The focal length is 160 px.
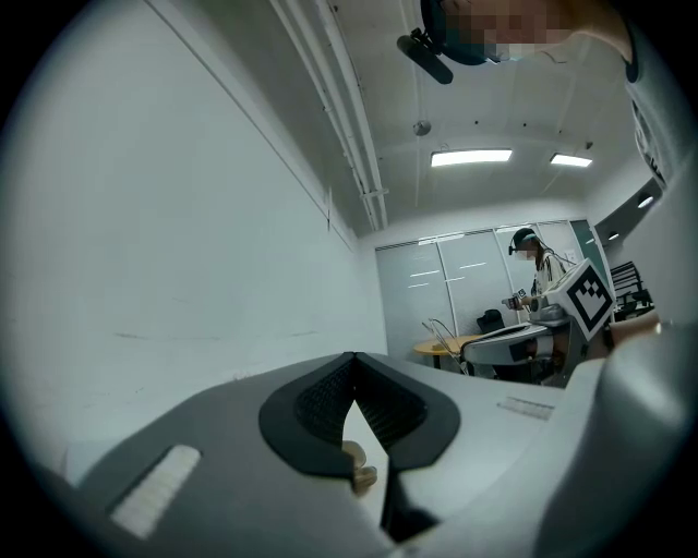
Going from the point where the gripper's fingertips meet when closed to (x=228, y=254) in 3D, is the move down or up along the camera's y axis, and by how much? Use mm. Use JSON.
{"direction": "up", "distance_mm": 137}

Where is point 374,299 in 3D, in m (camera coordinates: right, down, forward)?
(0.372, 0.343, 2.509)

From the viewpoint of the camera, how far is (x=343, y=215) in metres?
2.20

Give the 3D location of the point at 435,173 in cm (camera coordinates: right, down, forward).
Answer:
(149.7, -181.8, 243.8)

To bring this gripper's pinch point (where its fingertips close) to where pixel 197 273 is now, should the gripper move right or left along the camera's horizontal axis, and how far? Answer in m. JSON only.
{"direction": "left", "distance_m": 0.483}

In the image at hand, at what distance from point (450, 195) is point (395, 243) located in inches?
58.01

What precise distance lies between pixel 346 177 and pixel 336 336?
2.33m

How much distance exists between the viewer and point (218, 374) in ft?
1.32

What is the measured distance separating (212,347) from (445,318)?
2.61 meters

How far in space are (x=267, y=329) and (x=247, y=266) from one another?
11.30 inches

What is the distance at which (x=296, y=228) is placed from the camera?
1.01 metres

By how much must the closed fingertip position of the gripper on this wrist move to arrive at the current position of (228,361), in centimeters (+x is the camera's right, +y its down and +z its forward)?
(-42.3, 23.5, 34.2)

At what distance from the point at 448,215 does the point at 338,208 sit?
1960 millimetres

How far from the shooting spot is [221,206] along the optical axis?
504 millimetres

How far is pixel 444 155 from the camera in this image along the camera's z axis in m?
1.50

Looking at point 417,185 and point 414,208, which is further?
point 414,208

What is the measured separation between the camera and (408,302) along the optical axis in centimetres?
241.5

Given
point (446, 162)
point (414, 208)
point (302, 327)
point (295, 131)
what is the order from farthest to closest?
point (414, 208) → point (446, 162) → point (295, 131) → point (302, 327)

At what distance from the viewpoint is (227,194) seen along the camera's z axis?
0.53m

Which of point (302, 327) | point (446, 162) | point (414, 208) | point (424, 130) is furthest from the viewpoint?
point (414, 208)

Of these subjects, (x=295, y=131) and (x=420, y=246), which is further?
(x=420, y=246)

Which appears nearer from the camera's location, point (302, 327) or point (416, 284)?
point (302, 327)

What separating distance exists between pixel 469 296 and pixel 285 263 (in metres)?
2.56

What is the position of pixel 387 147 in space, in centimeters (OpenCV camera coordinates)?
(55.6, -193.6, 206.5)

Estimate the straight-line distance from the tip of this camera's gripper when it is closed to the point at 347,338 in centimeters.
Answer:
158.0

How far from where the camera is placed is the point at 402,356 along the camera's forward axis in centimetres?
222.9

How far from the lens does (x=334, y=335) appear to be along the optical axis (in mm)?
1318
